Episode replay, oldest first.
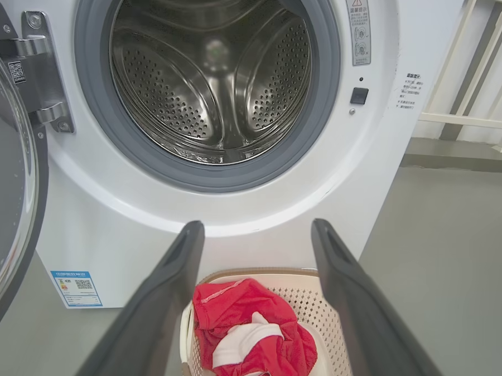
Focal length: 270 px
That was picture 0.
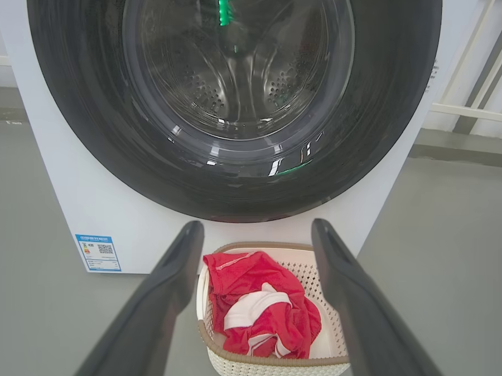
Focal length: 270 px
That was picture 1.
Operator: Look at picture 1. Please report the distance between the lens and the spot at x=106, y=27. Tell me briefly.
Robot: 14 inches or so.
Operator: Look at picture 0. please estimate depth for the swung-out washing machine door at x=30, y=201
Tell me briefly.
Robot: 9 inches from the camera.
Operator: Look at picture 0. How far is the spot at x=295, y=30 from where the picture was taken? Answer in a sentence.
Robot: I'd estimate 25 inches.
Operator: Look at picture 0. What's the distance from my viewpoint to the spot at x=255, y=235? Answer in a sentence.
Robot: That's 19 inches.
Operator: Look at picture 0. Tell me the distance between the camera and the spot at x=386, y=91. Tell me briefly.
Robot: 15 inches.
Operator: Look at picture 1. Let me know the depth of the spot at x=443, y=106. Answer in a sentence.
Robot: Its depth is about 56 inches.
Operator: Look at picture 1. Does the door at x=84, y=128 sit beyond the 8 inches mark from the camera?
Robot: yes
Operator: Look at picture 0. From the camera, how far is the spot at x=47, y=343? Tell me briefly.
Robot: Looks like 20 inches.
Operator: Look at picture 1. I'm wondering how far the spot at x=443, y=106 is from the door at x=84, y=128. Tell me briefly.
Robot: ~66 inches
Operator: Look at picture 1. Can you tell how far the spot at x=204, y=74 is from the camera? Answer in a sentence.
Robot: I'd say 17 inches.
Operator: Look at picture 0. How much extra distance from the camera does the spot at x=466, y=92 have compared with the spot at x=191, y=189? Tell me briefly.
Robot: 37 inches farther.
